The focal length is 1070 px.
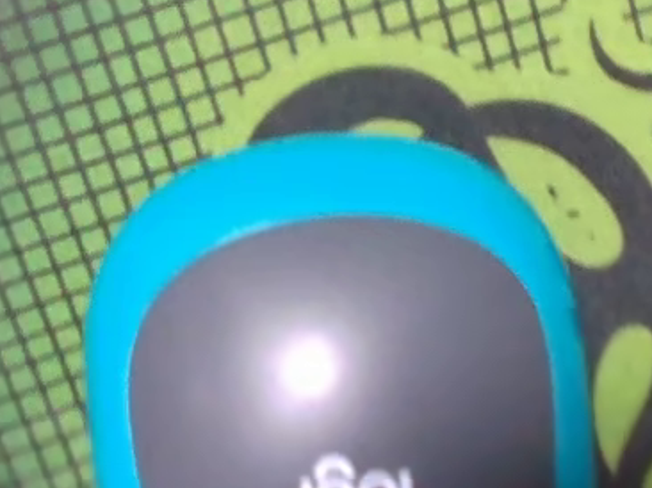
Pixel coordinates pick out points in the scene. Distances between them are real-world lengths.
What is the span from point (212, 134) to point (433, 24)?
3.0cm

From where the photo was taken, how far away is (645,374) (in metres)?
0.141

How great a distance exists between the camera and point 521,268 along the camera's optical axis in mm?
112

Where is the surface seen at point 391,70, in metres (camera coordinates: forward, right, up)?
(0.132, 0.008, 0.021)

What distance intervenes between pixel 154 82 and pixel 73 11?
0.012m

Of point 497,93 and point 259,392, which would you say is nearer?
point 259,392

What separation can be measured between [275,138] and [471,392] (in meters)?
0.043

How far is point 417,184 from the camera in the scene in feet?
0.372

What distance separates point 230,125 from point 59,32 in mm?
23

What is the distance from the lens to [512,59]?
0.132 meters

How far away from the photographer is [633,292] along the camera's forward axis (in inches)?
5.47

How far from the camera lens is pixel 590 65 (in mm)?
133

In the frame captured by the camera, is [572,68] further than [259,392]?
Yes

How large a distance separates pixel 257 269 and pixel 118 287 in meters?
0.015

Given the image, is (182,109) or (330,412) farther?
(182,109)

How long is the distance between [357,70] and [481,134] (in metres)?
0.017

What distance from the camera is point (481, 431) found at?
0.351 feet

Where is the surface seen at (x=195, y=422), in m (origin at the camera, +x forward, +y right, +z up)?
(0.105, -0.013, -0.018)

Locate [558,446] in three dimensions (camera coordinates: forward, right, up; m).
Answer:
(0.111, 0.024, -0.021)

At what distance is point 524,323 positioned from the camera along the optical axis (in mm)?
110

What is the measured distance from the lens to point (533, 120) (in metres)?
0.134
